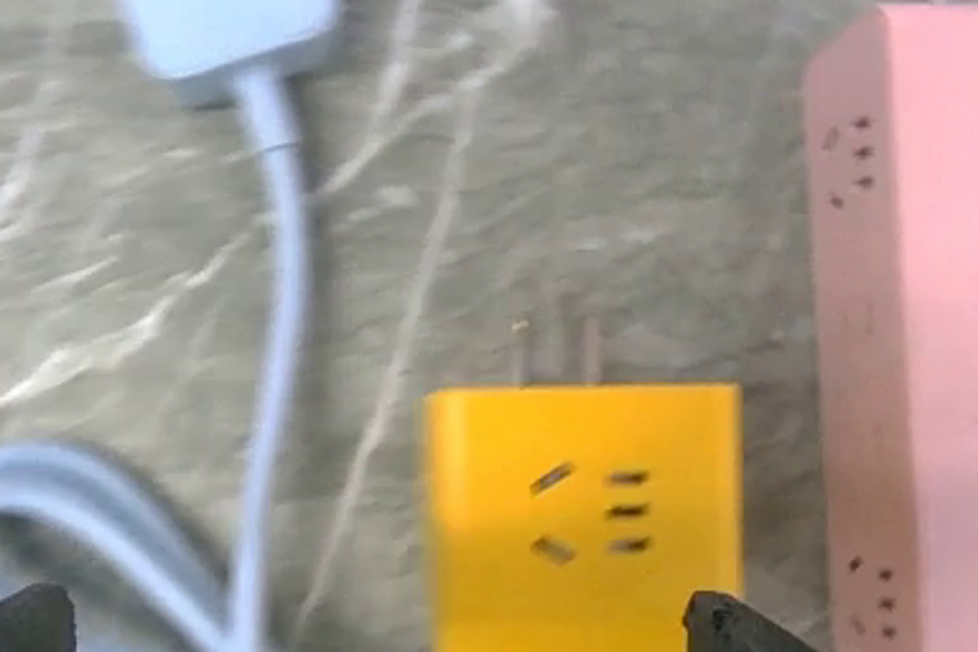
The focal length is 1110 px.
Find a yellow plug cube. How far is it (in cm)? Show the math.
Position in the image: (581, 472)
Edges: (431, 541), (739, 541)
Size in the image = 739 - 431 = 308 px
Actual size ≈ 5.9 cm
Depth = focal length * actual size / size in the image = 1110 * 5.9 / 308 = 21.3 cm
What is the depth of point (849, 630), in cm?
26.1
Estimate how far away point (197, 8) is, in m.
0.231
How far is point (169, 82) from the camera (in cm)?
23.5
